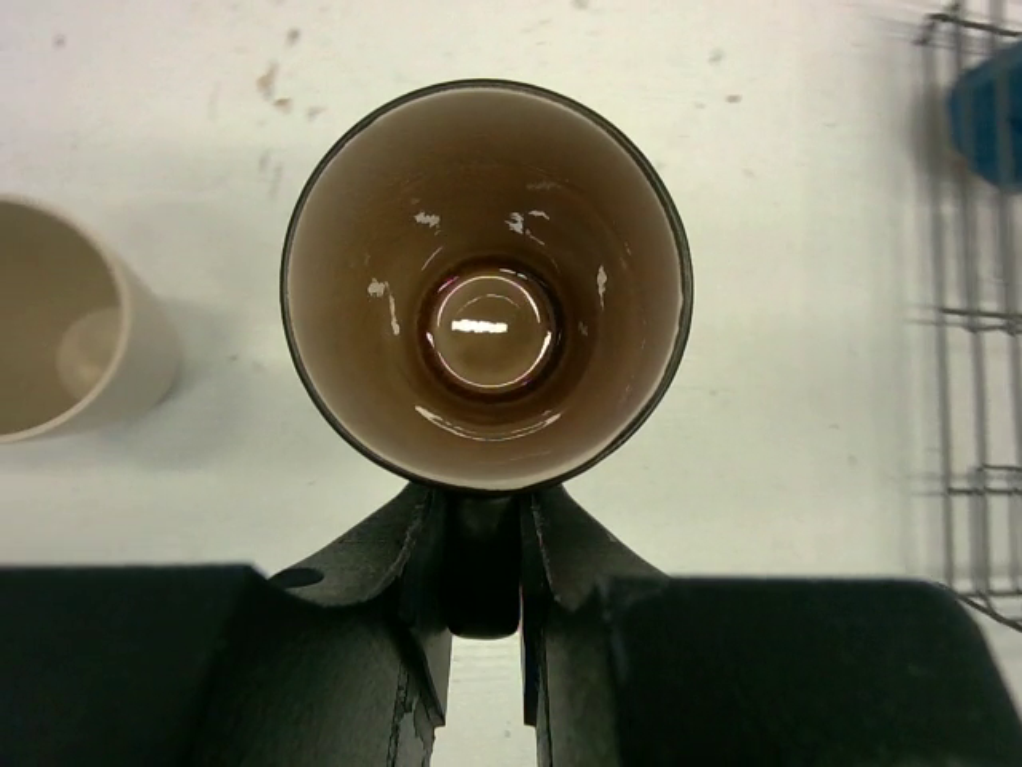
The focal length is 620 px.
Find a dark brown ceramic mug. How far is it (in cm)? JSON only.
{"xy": [487, 272], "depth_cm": 16.0}
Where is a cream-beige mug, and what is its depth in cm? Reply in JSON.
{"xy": [90, 350], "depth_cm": 28.1}
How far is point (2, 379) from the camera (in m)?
0.24
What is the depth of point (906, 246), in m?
0.40
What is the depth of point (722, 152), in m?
0.37
